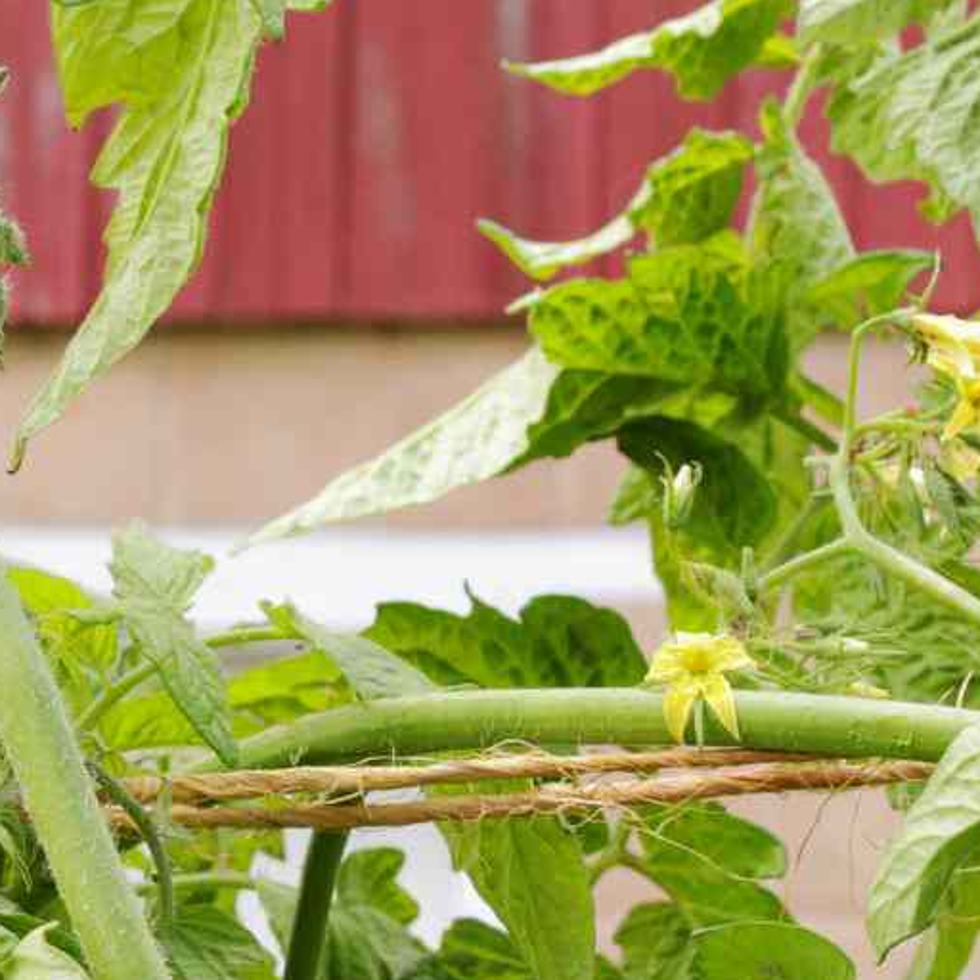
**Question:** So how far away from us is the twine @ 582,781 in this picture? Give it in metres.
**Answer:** 0.586 m

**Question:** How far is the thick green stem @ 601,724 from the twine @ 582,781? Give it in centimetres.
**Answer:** 1.0 cm

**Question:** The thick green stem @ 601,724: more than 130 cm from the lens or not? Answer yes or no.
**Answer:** No

